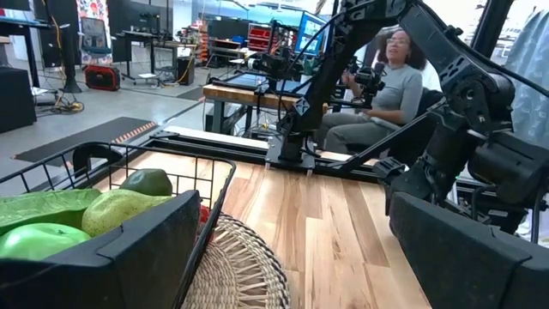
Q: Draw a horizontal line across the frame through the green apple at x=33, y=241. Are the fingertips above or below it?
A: above
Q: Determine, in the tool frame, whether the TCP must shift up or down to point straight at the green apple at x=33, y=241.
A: down
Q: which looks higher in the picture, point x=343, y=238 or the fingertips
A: the fingertips
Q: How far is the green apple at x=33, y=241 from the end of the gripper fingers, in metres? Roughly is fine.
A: 0.22m
